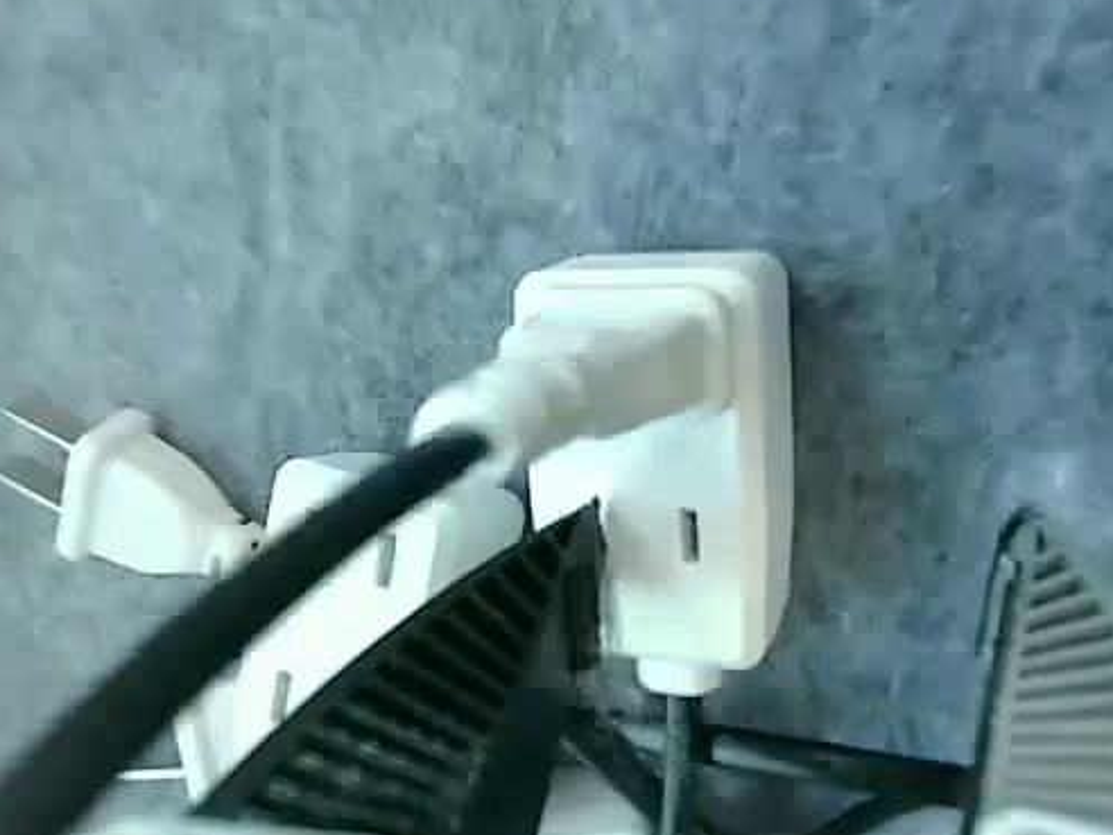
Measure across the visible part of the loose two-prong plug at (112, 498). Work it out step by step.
True size ≈ 2.3 cm
Edges: (59, 552), (168, 443)
Apparent size = √((168 - 59)² + (552 - 443)²) = 154 px
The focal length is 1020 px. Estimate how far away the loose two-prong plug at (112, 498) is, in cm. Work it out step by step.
Distance = focal length · true size / apparent size = 1020 · 2.3 / 154 = 15.2 cm
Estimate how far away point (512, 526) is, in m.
0.14
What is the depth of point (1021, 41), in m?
0.11
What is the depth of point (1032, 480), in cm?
12.7
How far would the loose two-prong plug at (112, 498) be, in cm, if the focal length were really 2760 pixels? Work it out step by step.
Distance = focal length · true size / apparent size = 2760 · 2.3 / 154 = 41.2 cm
